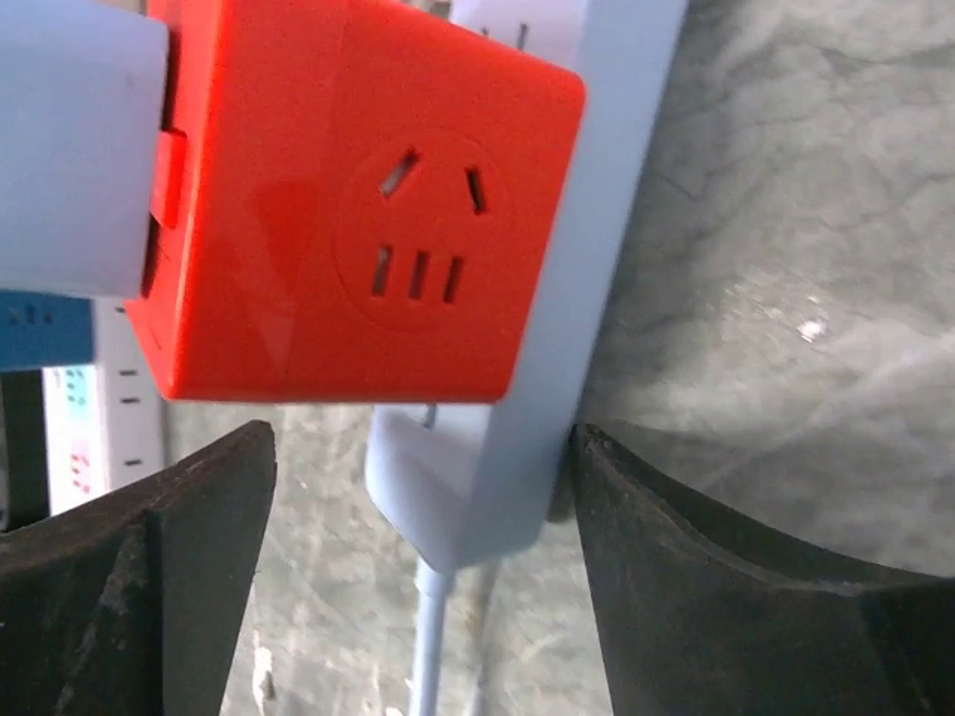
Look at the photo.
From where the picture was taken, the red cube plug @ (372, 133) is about 3.4 in away.
